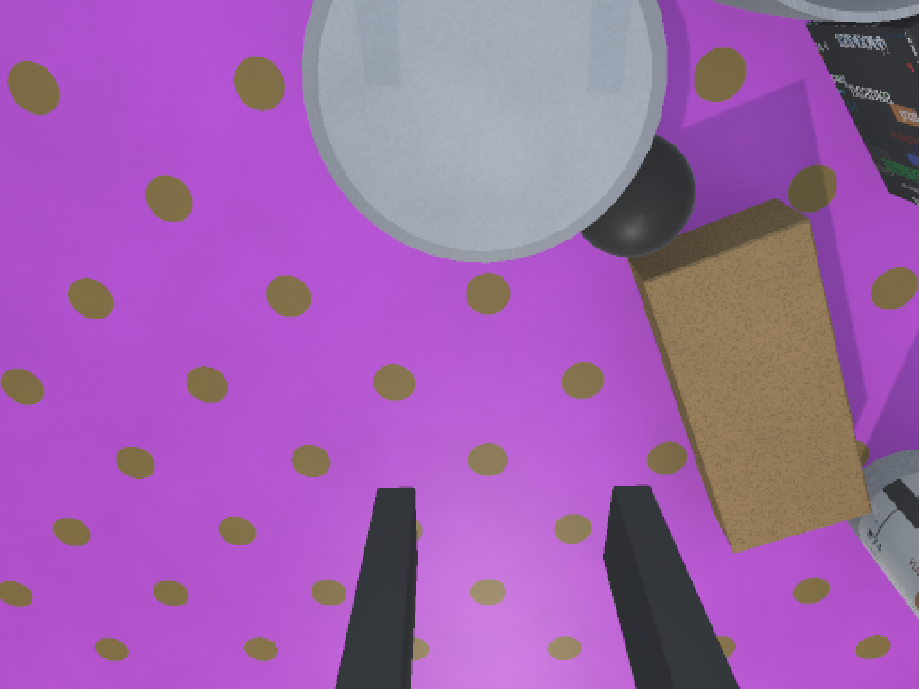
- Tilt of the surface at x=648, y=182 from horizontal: 25 degrees
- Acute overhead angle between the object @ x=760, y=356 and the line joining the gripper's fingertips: 67 degrees
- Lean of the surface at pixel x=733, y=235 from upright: 0 degrees
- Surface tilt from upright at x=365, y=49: 90 degrees
